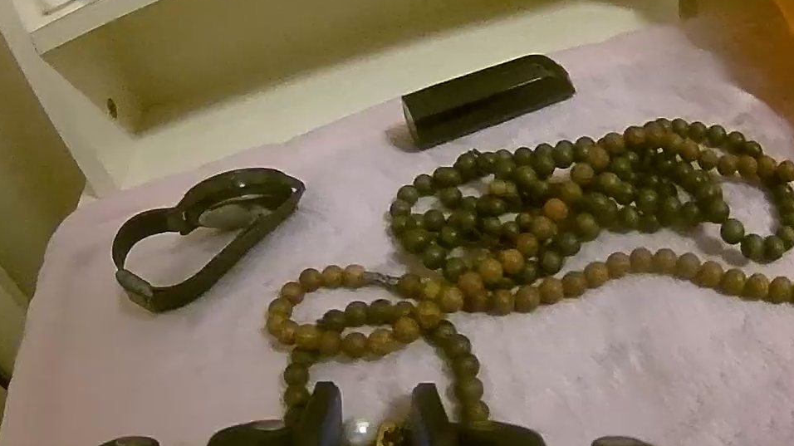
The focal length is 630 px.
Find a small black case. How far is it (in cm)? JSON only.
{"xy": [485, 101], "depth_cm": 24.3}
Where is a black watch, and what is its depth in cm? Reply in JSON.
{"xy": [207, 238], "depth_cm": 24.0}
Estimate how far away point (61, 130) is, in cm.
27.1
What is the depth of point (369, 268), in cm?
20.7
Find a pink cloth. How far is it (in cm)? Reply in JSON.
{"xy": [730, 388], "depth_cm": 14.3}
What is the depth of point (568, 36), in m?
0.303
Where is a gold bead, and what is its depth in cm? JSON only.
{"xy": [384, 438], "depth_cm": 15.8}
